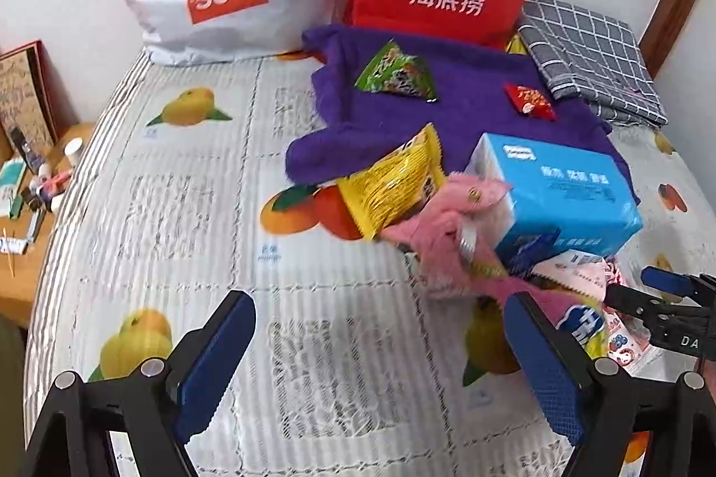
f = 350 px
Prompt: Starting at the green snack packet located at (397, 73) in the picture, which direction, left or right, leads horizontally to the blue tissue pack?
Response: right

Prompt: Which side of the yellow packet located at (378, 194), left or right in the camera view, faces away from the blue tissue pack?
Response: left

